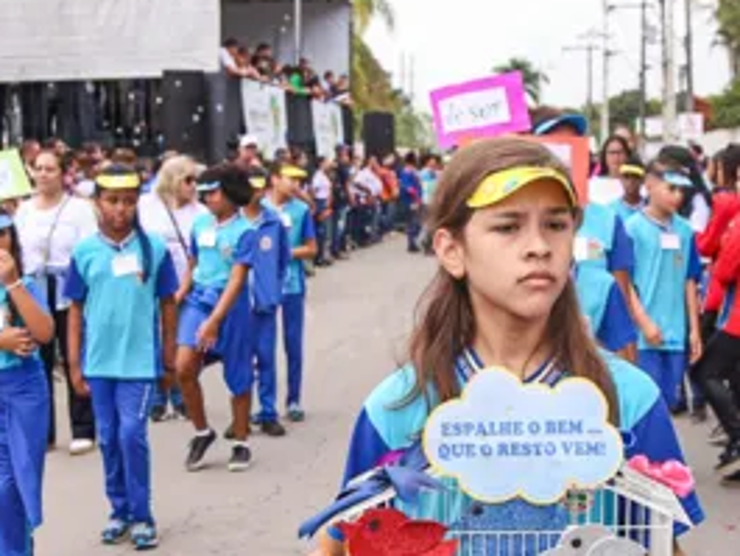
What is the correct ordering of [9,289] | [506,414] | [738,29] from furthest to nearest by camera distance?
[738,29], [9,289], [506,414]

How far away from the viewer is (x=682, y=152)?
9.64 m

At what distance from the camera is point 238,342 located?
10.3 m

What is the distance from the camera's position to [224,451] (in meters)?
10.5

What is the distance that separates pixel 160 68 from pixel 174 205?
11.9 metres

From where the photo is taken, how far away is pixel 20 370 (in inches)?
268

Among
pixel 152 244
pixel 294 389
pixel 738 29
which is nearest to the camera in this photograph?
pixel 152 244

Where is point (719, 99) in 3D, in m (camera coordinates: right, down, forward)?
(16.84, -8.63, 74.32)

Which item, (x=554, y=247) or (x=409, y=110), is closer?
(x=554, y=247)

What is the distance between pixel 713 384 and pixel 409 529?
6.91m

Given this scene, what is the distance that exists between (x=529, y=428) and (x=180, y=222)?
9.60 meters

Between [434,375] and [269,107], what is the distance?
78.8 feet

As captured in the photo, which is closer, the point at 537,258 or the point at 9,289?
the point at 537,258

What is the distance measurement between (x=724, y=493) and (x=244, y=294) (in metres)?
3.55

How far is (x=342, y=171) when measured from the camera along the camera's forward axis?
30257mm

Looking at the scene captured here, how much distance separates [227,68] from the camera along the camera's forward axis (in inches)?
951

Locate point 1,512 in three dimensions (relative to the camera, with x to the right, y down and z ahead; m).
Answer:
(-1.54, 0.99, 6.62)

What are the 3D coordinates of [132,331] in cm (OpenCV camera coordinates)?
(-119, 27, 797)

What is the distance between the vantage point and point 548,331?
2.69 meters

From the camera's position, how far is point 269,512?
27.9 feet

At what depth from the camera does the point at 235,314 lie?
1033 cm

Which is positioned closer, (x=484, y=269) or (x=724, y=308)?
(x=484, y=269)

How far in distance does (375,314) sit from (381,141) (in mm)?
21012
